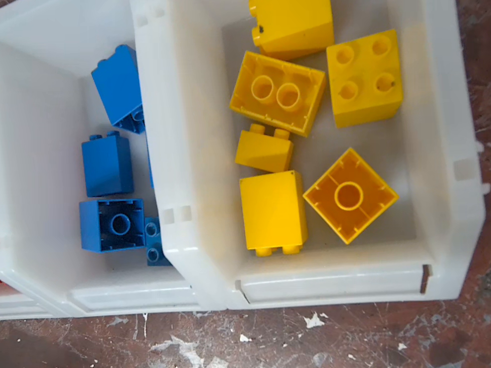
Question: Would the yellow brick seen at x=350, y=196 be cut away before the middle if you cropped the photo bit by bit from its right side?
Answer: Yes

Question: To push the yellow brick seen at x=350, y=196 off the nearer of the photo's left and right edges, which side of it do I poke, right or left?
Answer: Left

Question: If each object's y is its pixel distance from the top edge of the image, which is farther from zero, the yellow brick seen at x=350, y=196 or the yellow lego seen at x=289, y=5?
Answer: The yellow brick

